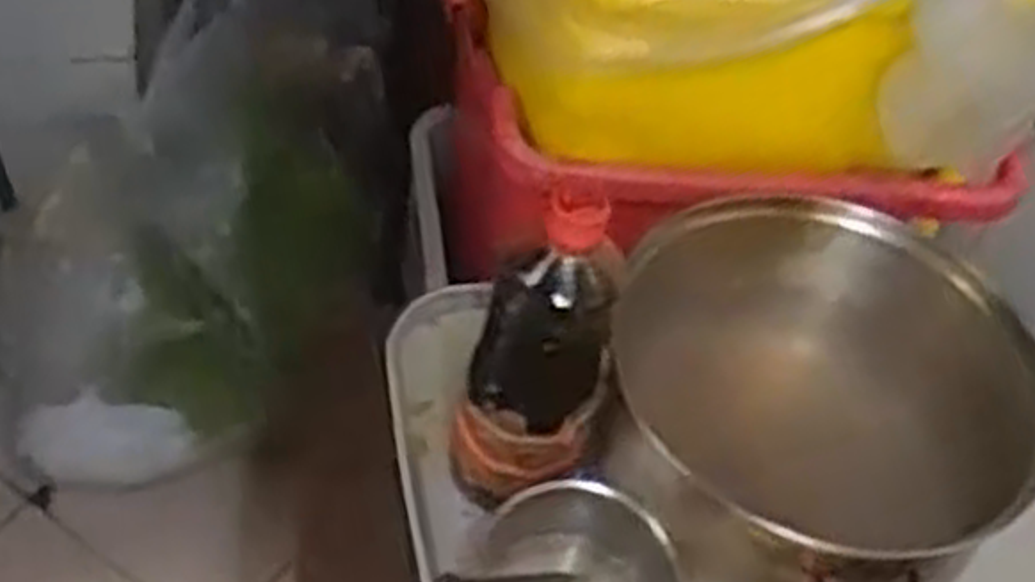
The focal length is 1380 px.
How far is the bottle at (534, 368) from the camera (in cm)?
85.9
